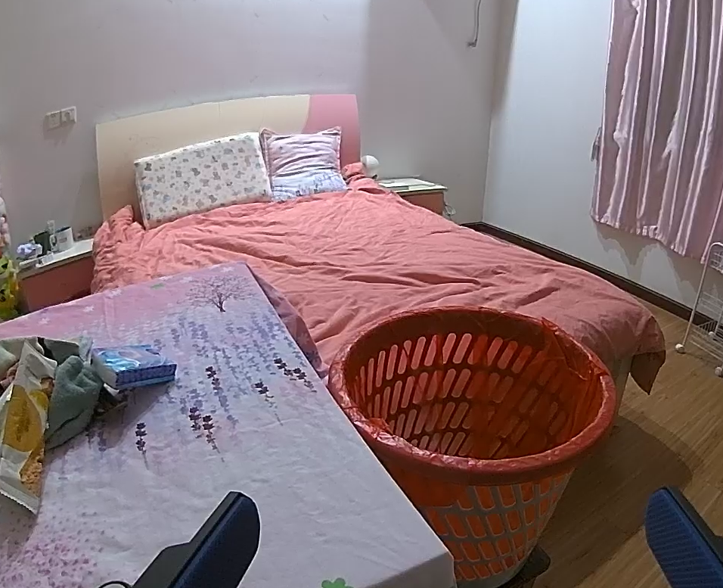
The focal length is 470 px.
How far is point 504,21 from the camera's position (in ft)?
9.12

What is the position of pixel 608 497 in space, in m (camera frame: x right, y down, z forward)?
(0.654, 0.541, 1.040)

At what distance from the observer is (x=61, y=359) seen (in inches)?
16.93

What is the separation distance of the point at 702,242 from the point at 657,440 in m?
1.21

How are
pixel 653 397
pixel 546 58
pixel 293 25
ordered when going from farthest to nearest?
pixel 546 58, pixel 293 25, pixel 653 397

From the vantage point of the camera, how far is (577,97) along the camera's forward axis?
2.46 m

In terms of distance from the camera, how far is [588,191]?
8.314 feet

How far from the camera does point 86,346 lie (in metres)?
0.46

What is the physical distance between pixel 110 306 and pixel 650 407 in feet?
5.39

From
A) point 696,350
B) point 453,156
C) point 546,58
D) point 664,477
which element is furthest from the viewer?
point 453,156

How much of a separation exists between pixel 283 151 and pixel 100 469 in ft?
7.33

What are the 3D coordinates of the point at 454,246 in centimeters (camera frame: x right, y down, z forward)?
(31.2, -16.4, 156.0)

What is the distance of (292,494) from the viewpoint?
0.916 ft

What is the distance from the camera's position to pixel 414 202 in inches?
102.40

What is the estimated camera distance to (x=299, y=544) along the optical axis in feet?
0.79

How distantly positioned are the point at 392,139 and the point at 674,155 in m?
1.64

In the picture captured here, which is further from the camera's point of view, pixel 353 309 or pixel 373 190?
pixel 373 190

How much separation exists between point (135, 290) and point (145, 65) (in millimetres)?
1971

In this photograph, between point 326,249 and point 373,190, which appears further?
point 373,190

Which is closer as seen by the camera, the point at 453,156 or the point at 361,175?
the point at 361,175

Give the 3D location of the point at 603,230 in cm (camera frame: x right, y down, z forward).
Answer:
(140.3, -41.5, 248.2)

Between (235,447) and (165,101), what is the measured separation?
2309 mm

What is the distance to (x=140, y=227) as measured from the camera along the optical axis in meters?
1.92
